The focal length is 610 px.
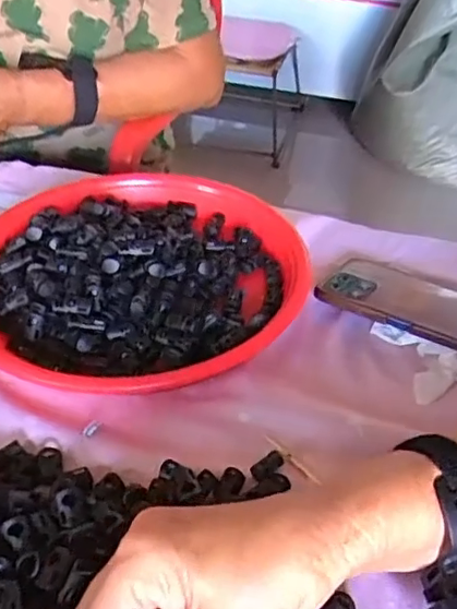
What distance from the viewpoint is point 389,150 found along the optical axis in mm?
1557

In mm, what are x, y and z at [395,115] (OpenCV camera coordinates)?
(406, -454, 1486)

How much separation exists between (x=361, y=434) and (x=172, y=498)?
0.12 meters

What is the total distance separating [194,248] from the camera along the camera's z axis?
0.51 meters

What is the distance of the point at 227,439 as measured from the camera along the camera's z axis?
1.241 feet

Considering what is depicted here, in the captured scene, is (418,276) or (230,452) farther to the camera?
(418,276)

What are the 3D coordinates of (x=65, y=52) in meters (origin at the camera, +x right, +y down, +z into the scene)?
(-0.175, -0.273, 0.719)

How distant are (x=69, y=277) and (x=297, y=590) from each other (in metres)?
0.29

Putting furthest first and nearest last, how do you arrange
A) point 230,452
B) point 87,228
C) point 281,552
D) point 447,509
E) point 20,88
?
point 20,88, point 87,228, point 230,452, point 447,509, point 281,552

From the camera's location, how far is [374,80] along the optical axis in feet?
4.63

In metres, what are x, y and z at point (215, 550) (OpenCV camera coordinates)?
(-0.005, 0.098, 0.240)

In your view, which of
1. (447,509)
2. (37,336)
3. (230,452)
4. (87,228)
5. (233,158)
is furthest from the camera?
(233,158)

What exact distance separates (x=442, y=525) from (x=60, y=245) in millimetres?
340

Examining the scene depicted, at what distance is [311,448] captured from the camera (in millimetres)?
373

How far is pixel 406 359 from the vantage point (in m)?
0.43

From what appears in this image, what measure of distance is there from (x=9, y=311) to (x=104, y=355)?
7.6 cm

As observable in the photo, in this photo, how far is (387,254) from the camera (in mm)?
526

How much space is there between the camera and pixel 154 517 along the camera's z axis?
26.0 cm

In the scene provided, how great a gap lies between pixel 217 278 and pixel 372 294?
0.397ft

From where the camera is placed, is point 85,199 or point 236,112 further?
point 236,112

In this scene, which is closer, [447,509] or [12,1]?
[447,509]

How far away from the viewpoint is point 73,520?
31.9cm

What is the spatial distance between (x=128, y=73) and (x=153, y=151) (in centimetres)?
16.5
